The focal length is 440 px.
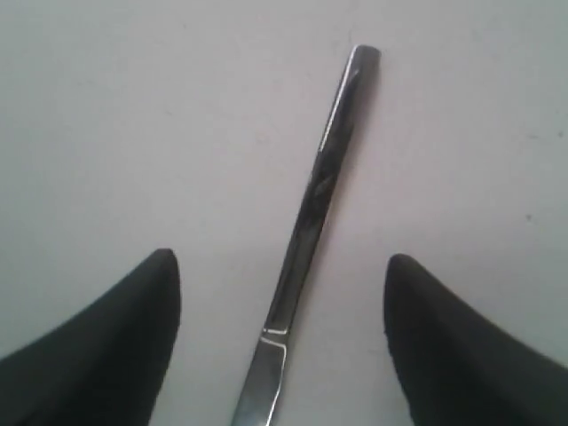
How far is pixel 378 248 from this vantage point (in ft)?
0.565

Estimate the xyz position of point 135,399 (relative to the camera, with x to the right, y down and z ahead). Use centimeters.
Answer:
(-2.7, 3.8, 8.0)

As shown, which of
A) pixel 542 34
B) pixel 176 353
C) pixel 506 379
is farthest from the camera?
pixel 542 34

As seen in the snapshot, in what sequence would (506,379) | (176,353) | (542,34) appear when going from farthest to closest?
1. (542,34)
2. (176,353)
3. (506,379)

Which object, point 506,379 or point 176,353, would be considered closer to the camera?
point 506,379

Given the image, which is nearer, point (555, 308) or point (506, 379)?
point (506, 379)

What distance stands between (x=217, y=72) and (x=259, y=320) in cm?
9.9

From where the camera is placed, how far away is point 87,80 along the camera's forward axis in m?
0.168

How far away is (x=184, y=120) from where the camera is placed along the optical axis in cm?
16.9

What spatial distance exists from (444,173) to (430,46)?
47mm

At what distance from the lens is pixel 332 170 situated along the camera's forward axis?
0.162 meters

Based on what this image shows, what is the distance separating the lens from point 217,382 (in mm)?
183

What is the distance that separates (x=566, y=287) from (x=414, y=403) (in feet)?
0.377

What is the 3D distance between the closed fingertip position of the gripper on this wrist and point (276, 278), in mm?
55

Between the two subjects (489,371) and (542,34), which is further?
(542,34)

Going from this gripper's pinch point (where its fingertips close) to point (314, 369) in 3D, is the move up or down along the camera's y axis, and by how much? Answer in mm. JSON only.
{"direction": "down", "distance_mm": 40}

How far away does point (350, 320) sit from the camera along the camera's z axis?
0.578 ft

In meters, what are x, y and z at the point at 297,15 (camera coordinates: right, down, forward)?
(0.005, -0.065, 0.160)

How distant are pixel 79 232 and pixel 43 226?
1.6cm

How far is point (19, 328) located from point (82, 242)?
4.9cm

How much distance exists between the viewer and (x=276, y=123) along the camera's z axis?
0.167 meters

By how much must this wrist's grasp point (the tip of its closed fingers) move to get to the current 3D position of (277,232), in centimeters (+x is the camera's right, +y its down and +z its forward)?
(-0.2, -1.6, 5.2)

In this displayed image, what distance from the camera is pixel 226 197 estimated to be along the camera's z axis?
0.563 feet

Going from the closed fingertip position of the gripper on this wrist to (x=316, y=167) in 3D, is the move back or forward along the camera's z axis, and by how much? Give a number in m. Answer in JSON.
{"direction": "forward", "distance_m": 0.043}

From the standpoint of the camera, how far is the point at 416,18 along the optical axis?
0.159m

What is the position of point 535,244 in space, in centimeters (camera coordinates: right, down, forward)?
(9.7, 2.0, 17.0)
